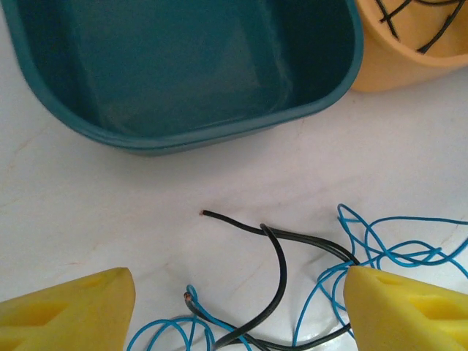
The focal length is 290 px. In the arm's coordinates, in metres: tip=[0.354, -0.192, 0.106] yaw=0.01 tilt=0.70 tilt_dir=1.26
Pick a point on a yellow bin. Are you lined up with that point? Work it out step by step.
Yellow bin: at (393, 65)
Spot straight below the gripper: (201, 260)
Gap right in the picture ~ 0.105 m
Gap up in the picture ~ 0.114 m
Picture right, in the arm's axes = (cos(yaw), sin(yaw)) = (cos(0.01), sin(0.01)) = (1.000, 0.010)
Picture up, in the arm's axes = (-sin(yaw), cos(yaw)) = (-0.010, 1.000)
Move = gap right * picture right + gap up * picture up = 0.105 * (1.000, 0.010) + 0.114 * (-0.010, 1.000) = (0.104, 0.115) m
New position = tip + move = (0.354, -0.192) + (0.104, 0.115) = (0.458, -0.077) m
Distance to move = sqrt(0.104**2 + 0.115**2) = 0.155 m
Lined up (within 0.02 m)? 0.155 >= 0.02, so no
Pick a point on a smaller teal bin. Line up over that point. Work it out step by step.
Smaller teal bin: at (150, 77)
Spot straight below the gripper: (201, 260)
Gap right in the picture ~ -0.037 m
Gap up in the picture ~ 0.116 m
Picture right, in the arm's axes = (cos(yaw), sin(yaw)) = (cos(0.01), sin(0.01)) = (1.000, 0.010)
Picture up, in the arm's axes = (-sin(yaw), cos(yaw)) = (-0.010, 1.000)
Move = gap right * picture right + gap up * picture up = -0.037 * (1.000, 0.010) + 0.116 * (-0.010, 1.000) = (-0.038, 0.116) m
New position = tip + move = (0.354, -0.192) + (-0.038, 0.116) = (0.316, -0.076) m
Distance to move = sqrt((-0.038)**2 + 0.116**2) = 0.122 m
Already lined up (within 0.02 m)? 0.122 >= 0.02, so no
